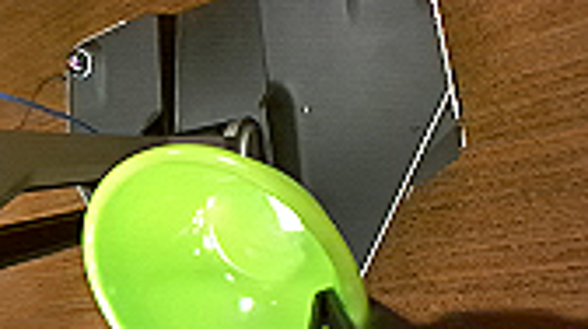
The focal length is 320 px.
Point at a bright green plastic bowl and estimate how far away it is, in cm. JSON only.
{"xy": [215, 246], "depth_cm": 16.7}
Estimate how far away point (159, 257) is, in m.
0.156
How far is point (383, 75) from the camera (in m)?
0.400
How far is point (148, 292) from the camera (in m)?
0.150
